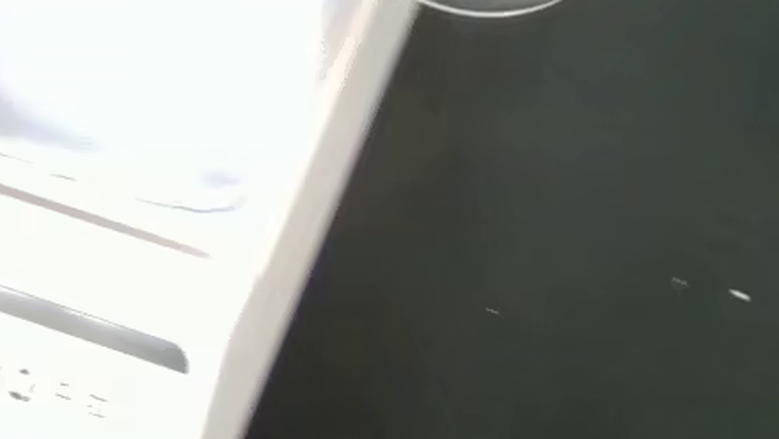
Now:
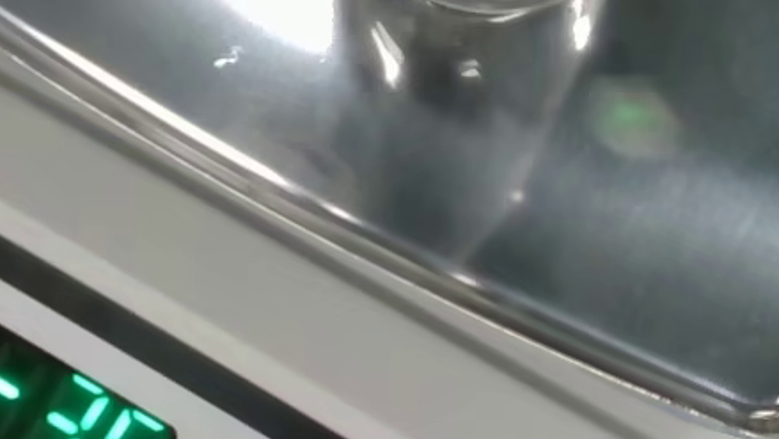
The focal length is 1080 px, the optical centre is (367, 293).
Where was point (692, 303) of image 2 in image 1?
[180, 152]
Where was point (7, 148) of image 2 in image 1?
out of view
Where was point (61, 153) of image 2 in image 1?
out of view
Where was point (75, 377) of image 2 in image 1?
out of view
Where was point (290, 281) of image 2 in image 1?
out of view
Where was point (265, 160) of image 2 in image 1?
out of view
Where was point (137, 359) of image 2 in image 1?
out of view
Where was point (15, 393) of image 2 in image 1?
out of view
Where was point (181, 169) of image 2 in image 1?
out of view
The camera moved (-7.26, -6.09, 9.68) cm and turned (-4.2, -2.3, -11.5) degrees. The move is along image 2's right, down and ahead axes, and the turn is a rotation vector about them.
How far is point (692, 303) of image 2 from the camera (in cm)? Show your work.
In image 1: (180, 152)
Lens distortion: small
With the camera's turn undone = (180, 152) rotated by (4.2, 2.3, 11.5) degrees = (262, 42)
Disparity in x = 262 - 692 = -430 px
Pixels from centre = 262 - 367 = -105 px
Depth = (focal length · move right - pixels from centre · move ahead) / disparity = (1080 · (-7.26) - (-105) · 9.68) / (-430) = (-7840.8 - (-1016.4)) / (-430) = -6824.4 / (-430) = 15.9 cm
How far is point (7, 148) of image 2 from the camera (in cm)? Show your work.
In image 1: out of view, so can't triangulate
Estimated depth ≈ 18.1 cm
